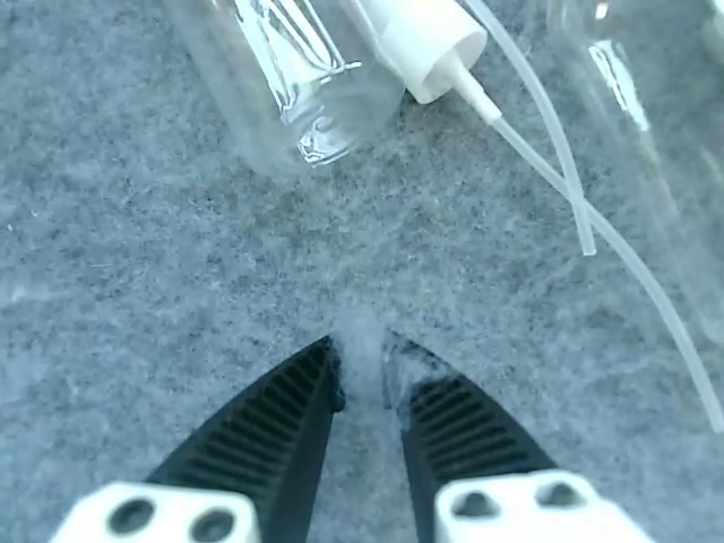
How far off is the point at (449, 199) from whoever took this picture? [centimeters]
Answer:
The distance from the camera to the point at (449, 199) is 14 centimeters.
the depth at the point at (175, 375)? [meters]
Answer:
The distance from the camera to the point at (175, 375) is 0.14 meters.
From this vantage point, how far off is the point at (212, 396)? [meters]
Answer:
The estimated depth of the point at (212, 396) from the camera is 0.14 meters.
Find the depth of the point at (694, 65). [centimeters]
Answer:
The point at (694, 65) sits 13 centimeters from the camera.
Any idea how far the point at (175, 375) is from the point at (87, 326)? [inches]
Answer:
The segment joining the point at (175, 375) and the point at (87, 326) has a length of 1 inch.
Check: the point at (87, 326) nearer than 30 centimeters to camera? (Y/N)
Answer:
Y.
